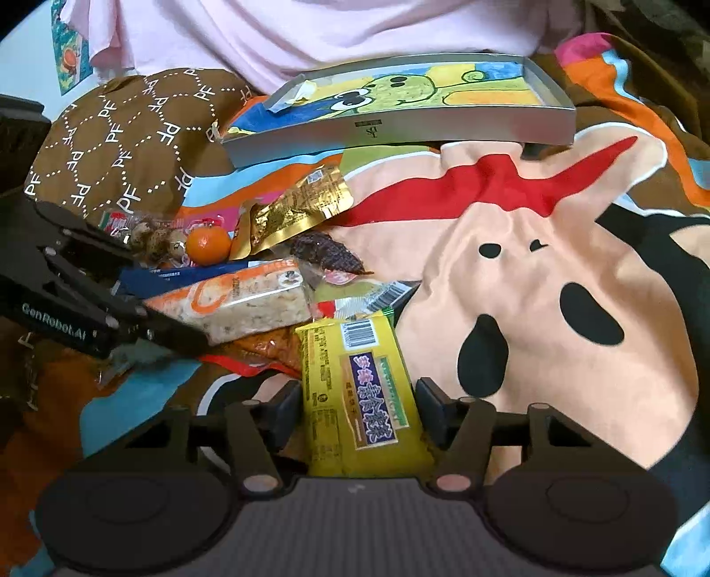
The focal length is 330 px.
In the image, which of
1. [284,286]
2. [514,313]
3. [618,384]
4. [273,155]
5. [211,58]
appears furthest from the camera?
[211,58]

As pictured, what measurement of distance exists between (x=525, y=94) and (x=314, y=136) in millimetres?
259

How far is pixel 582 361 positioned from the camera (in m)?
0.115

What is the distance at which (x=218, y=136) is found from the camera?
1.234ft

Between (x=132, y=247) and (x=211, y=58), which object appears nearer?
(x=132, y=247)

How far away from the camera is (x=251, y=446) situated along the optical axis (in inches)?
2.65

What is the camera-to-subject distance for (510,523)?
0.135 ft

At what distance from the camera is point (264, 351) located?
0.607 feet

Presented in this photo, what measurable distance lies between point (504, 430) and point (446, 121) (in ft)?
0.794

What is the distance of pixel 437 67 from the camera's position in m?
0.369

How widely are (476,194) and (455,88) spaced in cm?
23.1

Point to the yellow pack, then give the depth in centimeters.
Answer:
[355,390], 13.1 centimeters

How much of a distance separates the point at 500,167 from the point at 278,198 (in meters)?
0.174

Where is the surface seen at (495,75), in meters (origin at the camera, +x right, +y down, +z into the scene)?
(0.188, -0.316, 0.334)

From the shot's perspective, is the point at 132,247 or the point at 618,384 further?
the point at 132,247

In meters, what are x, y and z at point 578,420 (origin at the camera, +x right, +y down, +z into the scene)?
(0.088, 0.045, 0.103)

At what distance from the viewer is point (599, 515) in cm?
3.7

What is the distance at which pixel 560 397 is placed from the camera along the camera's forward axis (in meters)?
0.116

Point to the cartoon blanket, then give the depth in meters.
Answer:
(509, 266), 0.175 meters
